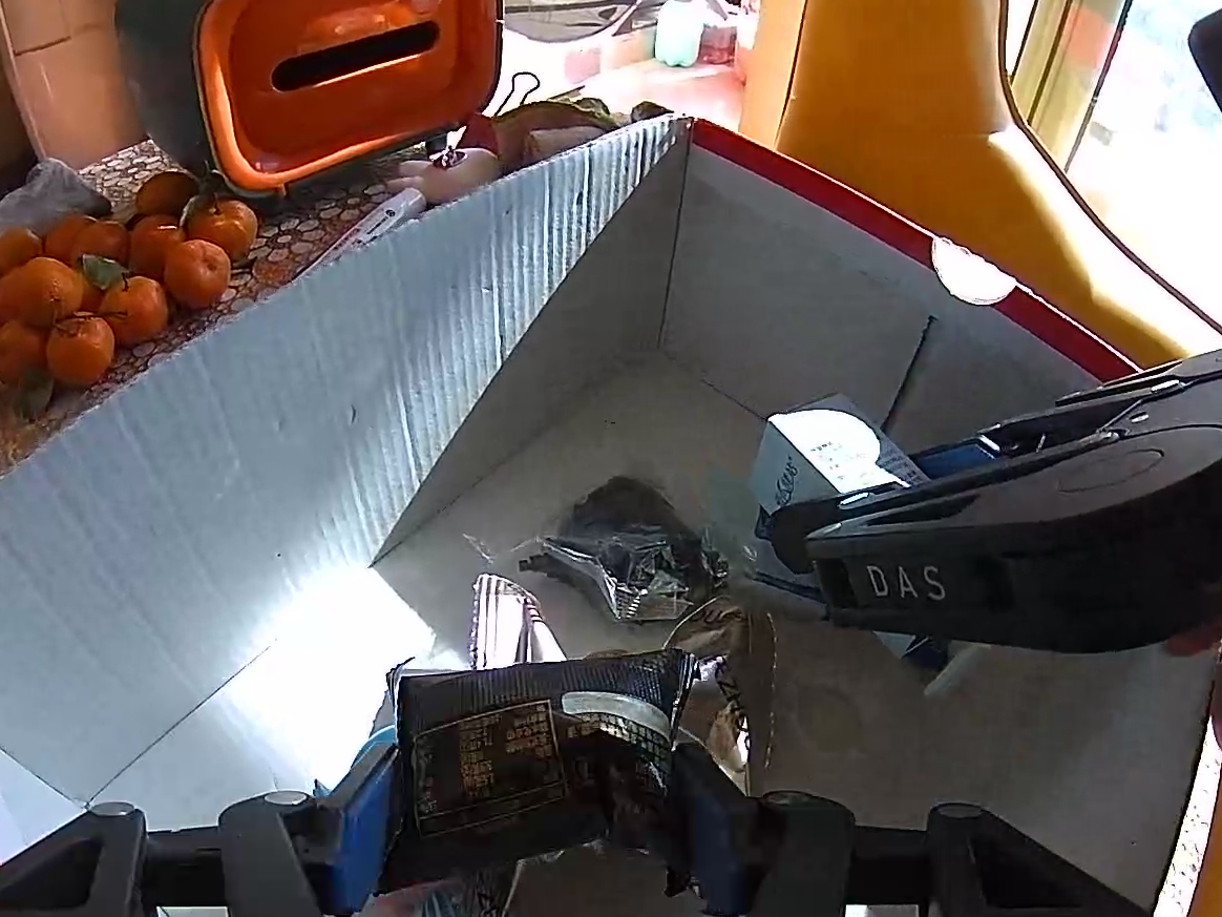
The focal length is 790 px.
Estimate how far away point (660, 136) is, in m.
0.224
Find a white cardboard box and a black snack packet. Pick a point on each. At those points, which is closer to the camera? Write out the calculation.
White cardboard box: at (190, 599), depth ≈ 19.3 cm
Black snack packet: at (518, 761), depth ≈ 13.3 cm
Comparison: 13.3 < 19.3
Closer to the camera: black snack packet
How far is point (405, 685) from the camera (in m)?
0.146
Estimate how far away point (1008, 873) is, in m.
0.075
